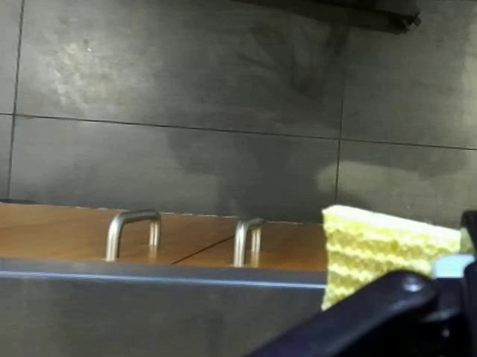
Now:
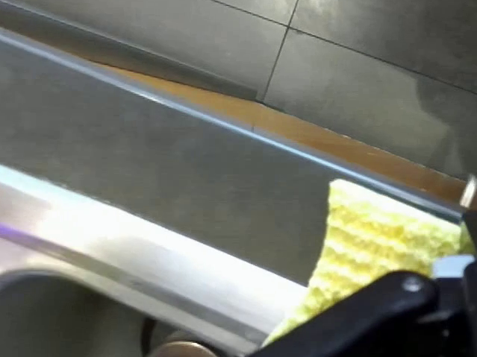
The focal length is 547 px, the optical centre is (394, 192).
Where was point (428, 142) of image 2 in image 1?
[198, 190]
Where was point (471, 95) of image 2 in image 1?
[225, 134]
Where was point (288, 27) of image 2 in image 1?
[14, 115]
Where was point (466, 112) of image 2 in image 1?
[226, 150]
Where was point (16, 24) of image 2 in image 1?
out of view
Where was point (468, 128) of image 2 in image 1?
[232, 165]
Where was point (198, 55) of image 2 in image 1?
out of view
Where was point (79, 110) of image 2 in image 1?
out of view
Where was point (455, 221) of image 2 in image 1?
moved
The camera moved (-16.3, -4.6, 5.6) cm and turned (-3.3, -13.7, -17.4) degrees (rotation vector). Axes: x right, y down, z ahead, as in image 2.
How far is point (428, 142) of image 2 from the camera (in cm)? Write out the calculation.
Same point in image 1: (198, 190)
Lens distortion: small
With the camera's turn undone = (198, 190) rotated by (3.3, 13.7, 17.4) degrees = (348, 123)
Parallax in x = 348 - 428 = -80 px
Pixels from centre = 348 - 394 = -46 px
Depth = (focal length * move right - pixels from centre * move ahead) / parallax = (547 * (-16.3) - (-46) * 5.6) / (-80) = (-8916.1 - (-257.6)) / (-80) = -8658.5 / (-80) = 108.2 cm
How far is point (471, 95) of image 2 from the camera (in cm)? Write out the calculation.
Same point in image 1: (225, 134)
Lens distortion: small
With the camera's turn undone = (225, 134) rotated by (3.3, 13.7, 17.4) degrees = (387, 78)
Parallax in x = 387 - 471 = -84 px
Pixels from centre = 387 - 394 = -7 px
Depth = (focal length * move right - pixels from centre * move ahead) / parallax = (547 * (-16.3) - (-7) * 5.6) / (-84) = (-8916.1 - (-39.2)) / (-84) = -8876.9 / (-84) = 105.7 cm
